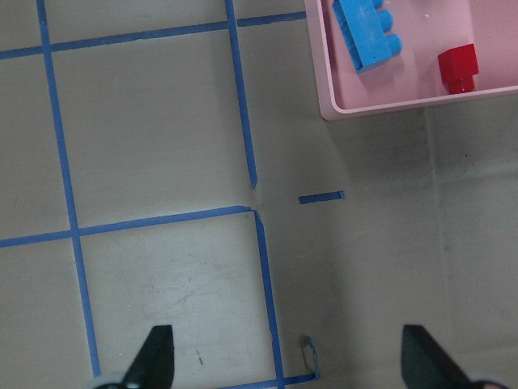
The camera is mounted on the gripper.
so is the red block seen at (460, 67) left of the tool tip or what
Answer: no
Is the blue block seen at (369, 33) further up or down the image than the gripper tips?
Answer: up
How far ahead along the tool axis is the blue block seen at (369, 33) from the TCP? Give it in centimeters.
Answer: about 32.6 cm
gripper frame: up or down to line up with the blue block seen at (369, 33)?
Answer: up
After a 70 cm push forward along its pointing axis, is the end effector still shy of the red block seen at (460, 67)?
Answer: no
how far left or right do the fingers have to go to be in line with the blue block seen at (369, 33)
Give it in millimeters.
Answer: 117 mm to the right
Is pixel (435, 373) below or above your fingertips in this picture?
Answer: below
